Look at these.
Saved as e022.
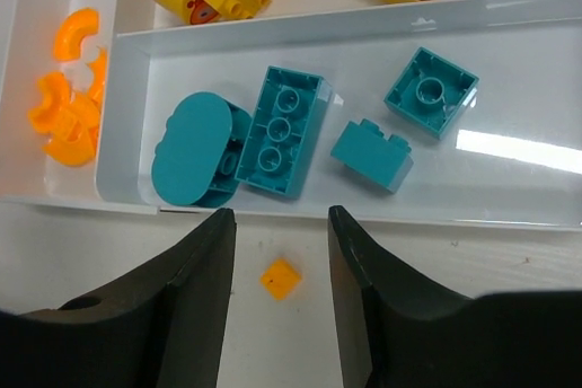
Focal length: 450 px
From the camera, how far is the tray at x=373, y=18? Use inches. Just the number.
8.8
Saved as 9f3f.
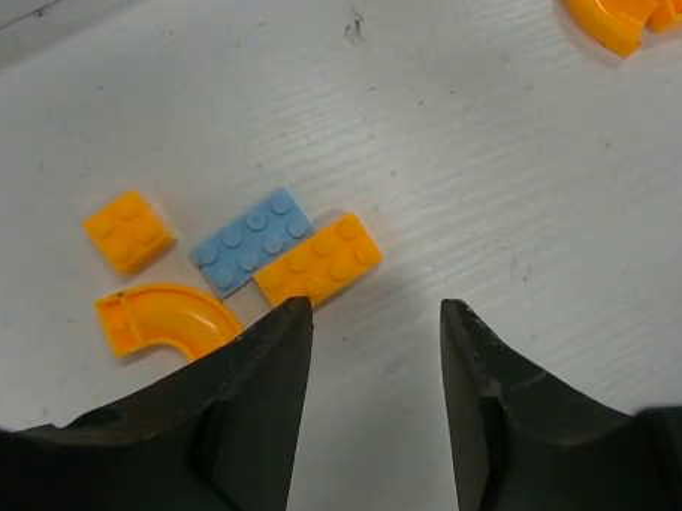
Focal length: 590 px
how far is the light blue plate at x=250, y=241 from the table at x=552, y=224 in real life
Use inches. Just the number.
3.5
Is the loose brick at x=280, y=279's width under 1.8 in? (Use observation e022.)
Yes
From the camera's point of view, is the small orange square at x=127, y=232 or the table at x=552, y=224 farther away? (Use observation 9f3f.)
table
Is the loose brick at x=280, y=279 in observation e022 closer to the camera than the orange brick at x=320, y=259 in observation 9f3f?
No
